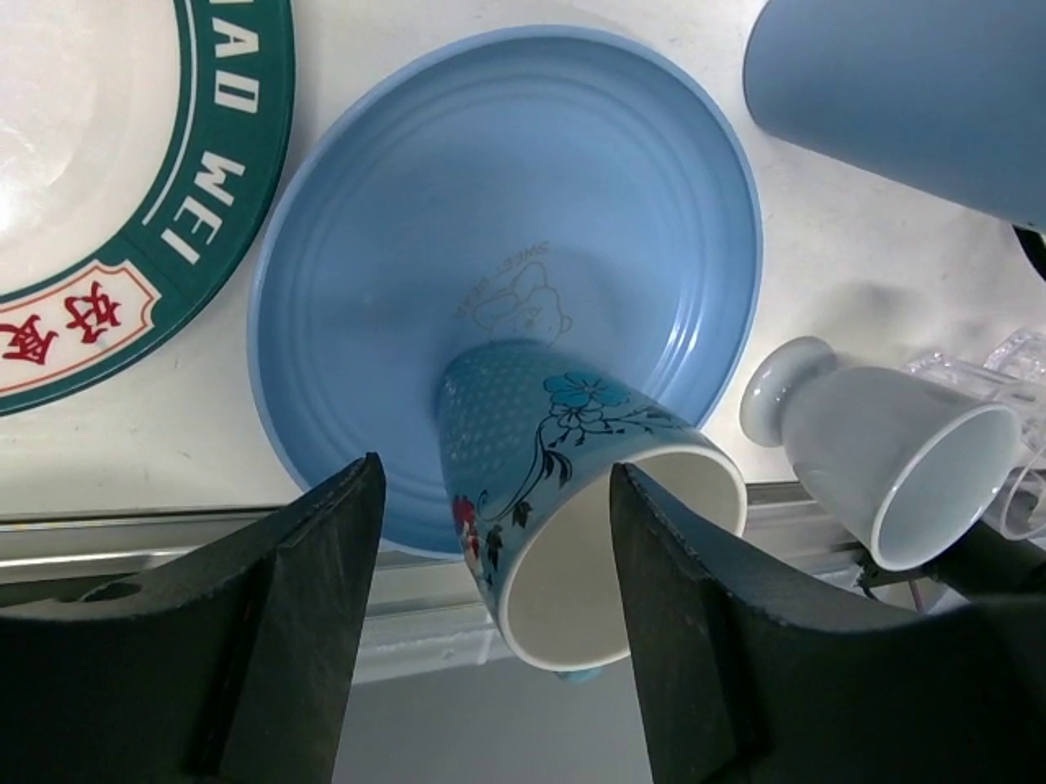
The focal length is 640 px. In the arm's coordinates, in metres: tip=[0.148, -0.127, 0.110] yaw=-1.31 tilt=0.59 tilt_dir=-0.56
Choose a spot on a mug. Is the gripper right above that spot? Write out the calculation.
Mug: pixel (535, 425)
Going straight down, the gripper lands at: (382, 326)
Gap right in the image ~ 0.024 m
Gap up in the image ~ -0.007 m
Image right, in the arm's axes = (cos(yaw), sin(yaw)) = (cos(-1.31), sin(-1.31)) = (0.258, -0.966)
Image up, in the arm's axes = (-sin(yaw), cos(yaw)) = (0.966, 0.258)
Move = gap right * image right + gap up * image up = 0.024 * (0.258, -0.966) + (-0.007) * (0.966, 0.258) = (-0.001, -0.025) m
New position = tip + move = (0.148, -0.127) + (-0.001, -0.025) = (0.147, -0.152) m
Distance to move = sqrt((-0.001)**2 + (-0.025)**2) = 0.025 m
Lined up (within 0.02 m)? 0.025 >= 0.02, so no
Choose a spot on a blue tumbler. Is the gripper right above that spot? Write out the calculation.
Blue tumbler: pixel (917, 90)
Going straight down, the gripper lands at: (382, 326)
Gap right in the image ~ 0.141 m
Gap up in the image ~ 0.079 m
Image right, in the arm's axes = (cos(yaw), sin(yaw)) = (cos(-1.31), sin(-1.31)) = (0.258, -0.966)
Image up, in the arm's axes = (-sin(yaw), cos(yaw)) = (0.966, 0.258)
Move = gap right * image right + gap up * image up = 0.141 * (0.258, -0.966) + 0.079 * (0.966, 0.258) = (0.113, -0.116) m
New position = tip + move = (0.148, -0.127) + (0.113, -0.116) = (0.261, -0.243) m
Distance to move = sqrt(0.113**2 + (-0.116)**2) = 0.162 m
Lined up (within 0.02 m)? 0.162 >= 0.02, so no
